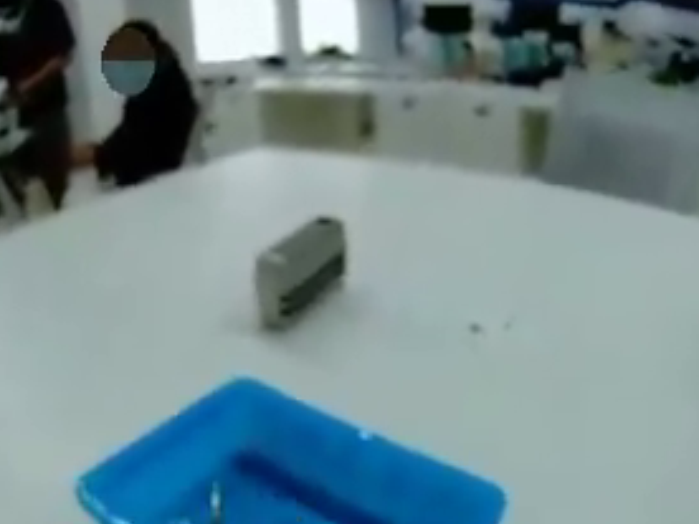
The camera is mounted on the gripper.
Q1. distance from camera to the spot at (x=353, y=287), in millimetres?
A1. 536 mm

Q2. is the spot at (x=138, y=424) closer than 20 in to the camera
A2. yes

